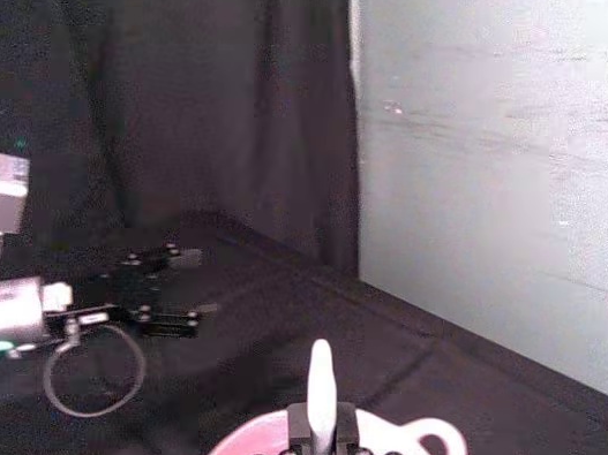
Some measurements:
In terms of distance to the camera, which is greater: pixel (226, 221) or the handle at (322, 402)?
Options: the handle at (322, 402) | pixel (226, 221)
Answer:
pixel (226, 221)
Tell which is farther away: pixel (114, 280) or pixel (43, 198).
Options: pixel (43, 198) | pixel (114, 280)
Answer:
pixel (43, 198)
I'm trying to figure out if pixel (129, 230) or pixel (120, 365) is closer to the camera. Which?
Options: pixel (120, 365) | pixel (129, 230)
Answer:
pixel (120, 365)
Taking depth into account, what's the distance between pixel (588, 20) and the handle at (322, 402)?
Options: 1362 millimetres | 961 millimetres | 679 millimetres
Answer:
679 millimetres
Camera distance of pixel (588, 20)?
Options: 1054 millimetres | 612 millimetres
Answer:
612 millimetres
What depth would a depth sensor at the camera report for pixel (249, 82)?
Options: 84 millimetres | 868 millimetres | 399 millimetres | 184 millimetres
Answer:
868 millimetres
